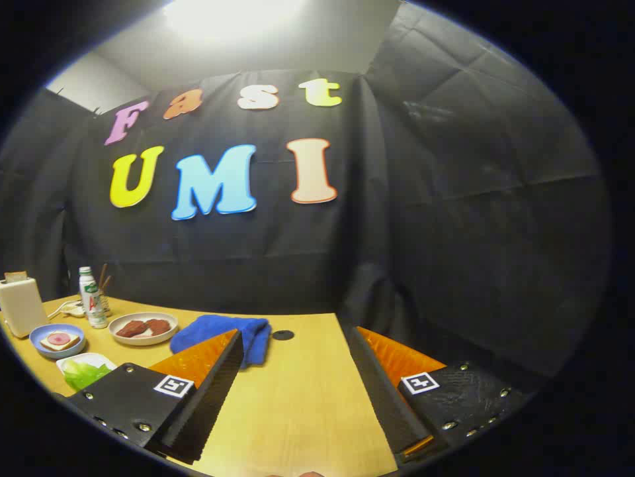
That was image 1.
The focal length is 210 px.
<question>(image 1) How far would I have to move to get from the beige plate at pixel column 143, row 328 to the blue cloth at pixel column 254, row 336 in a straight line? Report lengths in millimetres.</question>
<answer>316 mm</answer>
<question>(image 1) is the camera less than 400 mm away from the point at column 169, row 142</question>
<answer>nope</answer>
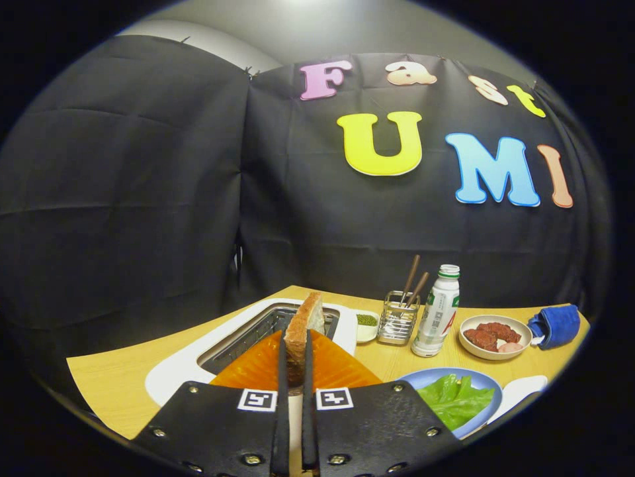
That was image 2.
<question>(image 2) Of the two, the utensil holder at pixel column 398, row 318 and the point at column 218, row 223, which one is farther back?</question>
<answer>the point at column 218, row 223</answer>
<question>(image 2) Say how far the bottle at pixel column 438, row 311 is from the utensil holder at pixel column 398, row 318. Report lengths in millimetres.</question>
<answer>100 mm</answer>
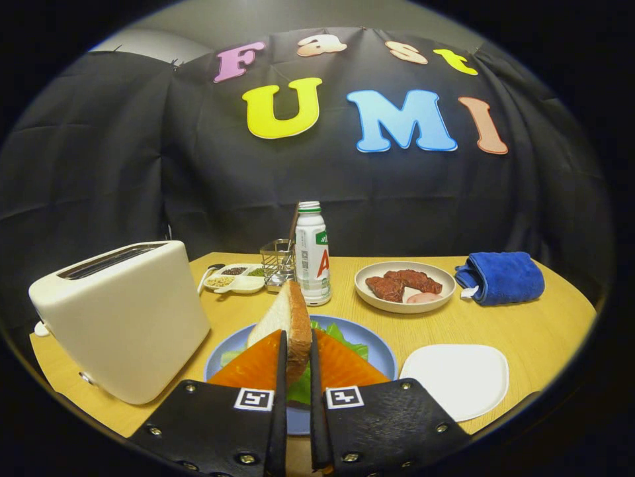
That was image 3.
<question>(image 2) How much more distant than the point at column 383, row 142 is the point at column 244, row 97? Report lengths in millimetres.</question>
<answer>130 mm</answer>
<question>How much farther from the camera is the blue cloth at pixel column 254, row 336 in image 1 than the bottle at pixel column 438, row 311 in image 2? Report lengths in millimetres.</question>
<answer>57 mm</answer>
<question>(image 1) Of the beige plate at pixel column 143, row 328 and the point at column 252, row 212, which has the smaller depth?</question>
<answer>the beige plate at pixel column 143, row 328</answer>
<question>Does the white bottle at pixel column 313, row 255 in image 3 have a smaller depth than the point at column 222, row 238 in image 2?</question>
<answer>yep</answer>
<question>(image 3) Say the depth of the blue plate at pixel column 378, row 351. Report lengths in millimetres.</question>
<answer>212 mm</answer>
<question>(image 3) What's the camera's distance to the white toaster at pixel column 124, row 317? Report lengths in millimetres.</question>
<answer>114 mm</answer>
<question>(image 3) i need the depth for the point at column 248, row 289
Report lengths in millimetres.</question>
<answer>417 mm</answer>
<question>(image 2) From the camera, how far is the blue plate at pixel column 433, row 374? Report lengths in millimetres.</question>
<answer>218 mm</answer>
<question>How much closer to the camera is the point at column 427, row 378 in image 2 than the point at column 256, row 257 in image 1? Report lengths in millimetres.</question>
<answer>475 mm</answer>
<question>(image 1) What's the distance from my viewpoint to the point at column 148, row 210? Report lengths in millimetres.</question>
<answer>644 mm</answer>
